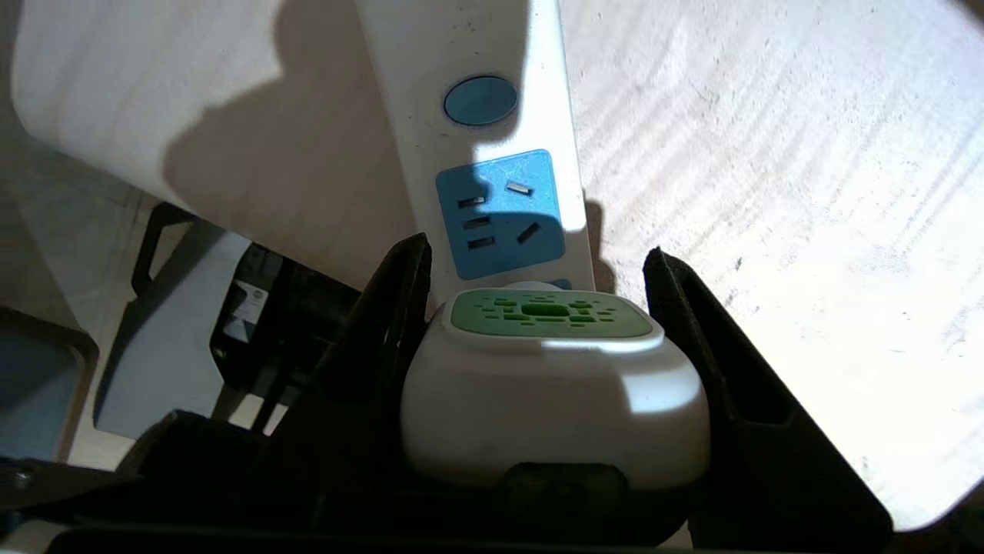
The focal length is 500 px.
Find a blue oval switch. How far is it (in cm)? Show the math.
Pixel: (480, 100)
Endpoints: (443, 100), (517, 100)
Size in the image = 517 - 443 = 74 px
True size ~ 2.1 cm
Distance = focal length * true size / size in the image = 500 * 2.1 / 74 = 14.2 cm
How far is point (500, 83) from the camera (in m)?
0.14
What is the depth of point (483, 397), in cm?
6.9
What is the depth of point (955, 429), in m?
0.25
